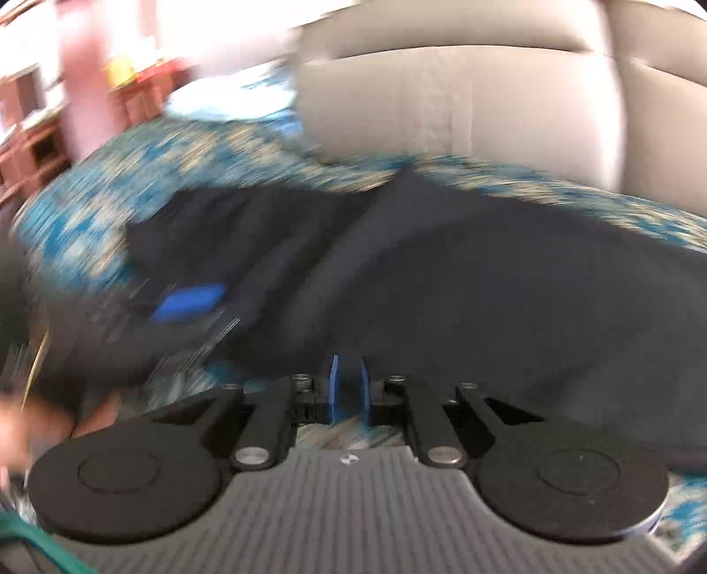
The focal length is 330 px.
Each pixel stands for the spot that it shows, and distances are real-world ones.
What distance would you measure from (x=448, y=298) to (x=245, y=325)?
15.4 cm

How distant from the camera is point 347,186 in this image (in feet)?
1.571

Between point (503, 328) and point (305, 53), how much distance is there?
0.729 m

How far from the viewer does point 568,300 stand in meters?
0.198

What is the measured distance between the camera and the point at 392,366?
19.6cm

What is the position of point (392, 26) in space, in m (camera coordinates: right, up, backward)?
(0.083, 0.499, -0.502)

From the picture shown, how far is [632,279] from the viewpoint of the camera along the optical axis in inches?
7.70

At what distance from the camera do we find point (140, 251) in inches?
14.44

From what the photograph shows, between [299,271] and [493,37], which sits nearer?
[299,271]

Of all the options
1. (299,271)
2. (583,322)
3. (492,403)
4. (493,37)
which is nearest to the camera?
(492,403)

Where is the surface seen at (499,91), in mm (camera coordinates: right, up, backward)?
(246, 310, -434)

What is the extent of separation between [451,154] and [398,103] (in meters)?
0.134

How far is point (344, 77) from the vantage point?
57.3cm

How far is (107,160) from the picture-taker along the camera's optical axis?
419mm

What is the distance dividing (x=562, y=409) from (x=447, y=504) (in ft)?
0.481

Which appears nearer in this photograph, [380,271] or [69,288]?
[380,271]

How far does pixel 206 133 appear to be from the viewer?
0.555 meters

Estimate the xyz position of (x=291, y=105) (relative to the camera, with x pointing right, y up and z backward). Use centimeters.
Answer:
(-13.2, 40.0, -67.1)

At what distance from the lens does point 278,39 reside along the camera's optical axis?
927 mm

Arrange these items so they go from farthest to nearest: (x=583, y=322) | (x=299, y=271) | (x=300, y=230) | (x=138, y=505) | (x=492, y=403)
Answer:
(x=300, y=230) > (x=299, y=271) > (x=583, y=322) > (x=492, y=403) > (x=138, y=505)

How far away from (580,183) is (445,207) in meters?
0.327

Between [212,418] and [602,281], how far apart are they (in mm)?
269

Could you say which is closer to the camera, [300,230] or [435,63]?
[300,230]
